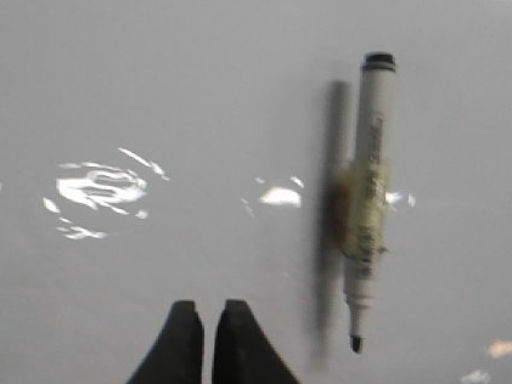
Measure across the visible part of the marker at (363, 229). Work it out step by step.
Physical size: about 13.6 cm
Edge pixels: (357, 353), (374, 53)
Size in the image = sqrt((374 - 357)^2 + (353 - 53)^2) = 300 px
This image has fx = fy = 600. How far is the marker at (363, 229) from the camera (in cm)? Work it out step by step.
Depth = focal length * physical size / size in the image = 600 * 13.6 / 300 = 27.2 cm
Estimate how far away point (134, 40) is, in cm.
23.4
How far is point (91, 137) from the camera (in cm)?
22.6
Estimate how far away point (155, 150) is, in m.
0.237
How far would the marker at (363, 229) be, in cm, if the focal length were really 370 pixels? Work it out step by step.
Depth = focal length * physical size / size in the image = 370 * 13.6 / 300 = 16.8 cm
